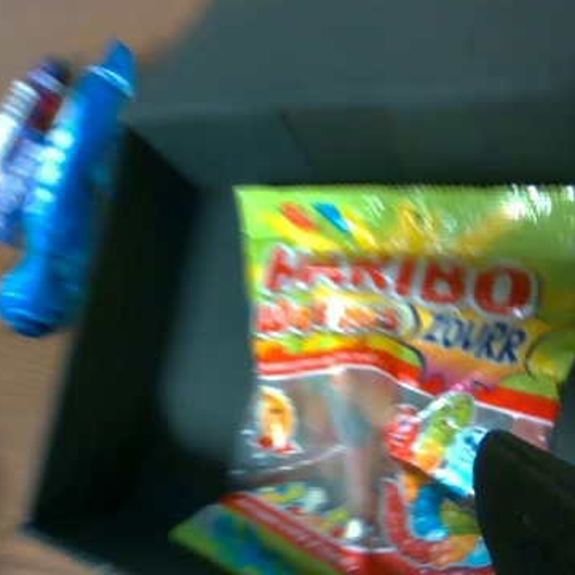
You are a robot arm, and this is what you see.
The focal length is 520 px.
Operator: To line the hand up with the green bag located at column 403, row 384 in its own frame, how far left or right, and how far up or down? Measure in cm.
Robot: Right by 7.6 cm; down by 5.2 cm
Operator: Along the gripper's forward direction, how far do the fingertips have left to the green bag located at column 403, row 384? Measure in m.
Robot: 0.102 m
